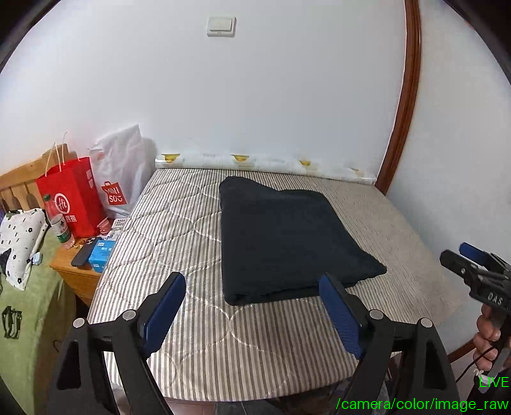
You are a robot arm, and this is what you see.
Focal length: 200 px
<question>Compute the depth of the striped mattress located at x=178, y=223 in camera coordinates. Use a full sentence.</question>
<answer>Along the camera's viewing axis, the striped mattress located at x=178, y=223 is 433 millimetres out.</answer>
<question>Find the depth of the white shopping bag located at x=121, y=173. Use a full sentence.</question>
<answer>The z-distance from the camera to the white shopping bag located at x=121, y=173 is 541 millimetres.</answer>
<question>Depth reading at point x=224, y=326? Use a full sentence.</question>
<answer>Point x=224, y=326 lies at roughly 261 millimetres from the camera.</answer>
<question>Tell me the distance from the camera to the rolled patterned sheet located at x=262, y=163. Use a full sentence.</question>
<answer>The picture puts the rolled patterned sheet located at x=262, y=163 at a depth of 680 millimetres.</answer>
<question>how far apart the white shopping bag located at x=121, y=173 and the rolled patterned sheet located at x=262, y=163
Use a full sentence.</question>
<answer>Taking depth into account, the white shopping bag located at x=121, y=173 and the rolled patterned sheet located at x=262, y=163 are 497 millimetres apart.</answer>
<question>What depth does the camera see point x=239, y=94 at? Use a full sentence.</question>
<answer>Relative to the camera, point x=239, y=94 sits at a depth of 565 millimetres.</answer>
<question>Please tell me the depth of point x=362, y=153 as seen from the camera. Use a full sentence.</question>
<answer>Seen from the camera, point x=362, y=153 lies at a depth of 746 millimetres.</answer>
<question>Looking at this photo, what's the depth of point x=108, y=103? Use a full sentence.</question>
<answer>Measured from the camera, point x=108, y=103 is 482 millimetres away.</answer>
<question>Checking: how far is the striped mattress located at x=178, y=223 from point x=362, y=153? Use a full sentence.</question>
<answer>Taking depth into account, the striped mattress located at x=178, y=223 and point x=362, y=153 are 799 millimetres apart.</answer>
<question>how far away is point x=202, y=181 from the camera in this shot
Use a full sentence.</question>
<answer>Measured from the camera, point x=202, y=181 is 594 millimetres away.</answer>
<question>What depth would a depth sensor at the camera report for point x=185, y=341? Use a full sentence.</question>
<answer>From the viewpoint of this photo, point x=185, y=341 is 232 millimetres away.</answer>
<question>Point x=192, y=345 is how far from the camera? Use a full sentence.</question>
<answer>Along the camera's viewing axis, point x=192, y=345 is 230 millimetres out.</answer>
